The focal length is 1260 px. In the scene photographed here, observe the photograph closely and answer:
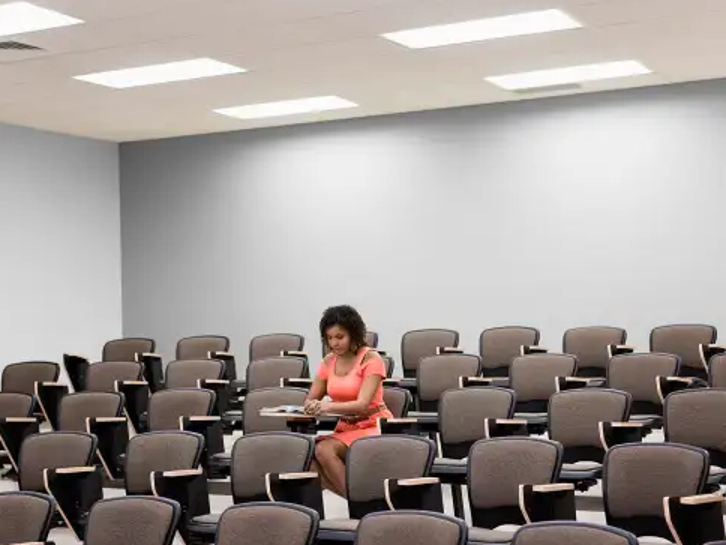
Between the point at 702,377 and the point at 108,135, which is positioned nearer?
the point at 702,377

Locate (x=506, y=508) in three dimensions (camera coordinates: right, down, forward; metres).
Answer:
(0.62, 1.03, 5.49)

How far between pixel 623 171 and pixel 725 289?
133 cm

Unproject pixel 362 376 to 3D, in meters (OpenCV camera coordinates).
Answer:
(0.00, 0.57, 6.97)

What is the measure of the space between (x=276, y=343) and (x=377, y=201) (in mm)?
2332

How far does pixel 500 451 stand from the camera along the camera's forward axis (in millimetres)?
5528

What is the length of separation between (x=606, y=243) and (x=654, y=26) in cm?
298

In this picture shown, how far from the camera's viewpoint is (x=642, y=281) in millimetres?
10860

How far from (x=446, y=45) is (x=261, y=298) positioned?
4.71m

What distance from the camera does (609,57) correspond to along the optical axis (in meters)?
9.48

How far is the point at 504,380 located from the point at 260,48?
2.87 meters

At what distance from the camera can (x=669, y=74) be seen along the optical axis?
1025cm

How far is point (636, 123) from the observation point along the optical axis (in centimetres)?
1092

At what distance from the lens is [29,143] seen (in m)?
12.4

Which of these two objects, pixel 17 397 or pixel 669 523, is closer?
pixel 669 523

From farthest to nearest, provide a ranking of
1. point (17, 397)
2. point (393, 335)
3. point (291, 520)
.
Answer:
point (393, 335), point (17, 397), point (291, 520)

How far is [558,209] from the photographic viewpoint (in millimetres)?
11239

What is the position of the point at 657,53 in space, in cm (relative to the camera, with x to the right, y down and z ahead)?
(218, -162, 934)

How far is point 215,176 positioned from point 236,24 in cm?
533

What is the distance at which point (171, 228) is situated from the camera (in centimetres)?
1339

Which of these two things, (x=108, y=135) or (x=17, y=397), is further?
(x=108, y=135)

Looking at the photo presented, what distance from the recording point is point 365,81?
10.1 metres

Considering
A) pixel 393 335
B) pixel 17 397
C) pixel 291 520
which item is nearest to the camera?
pixel 291 520
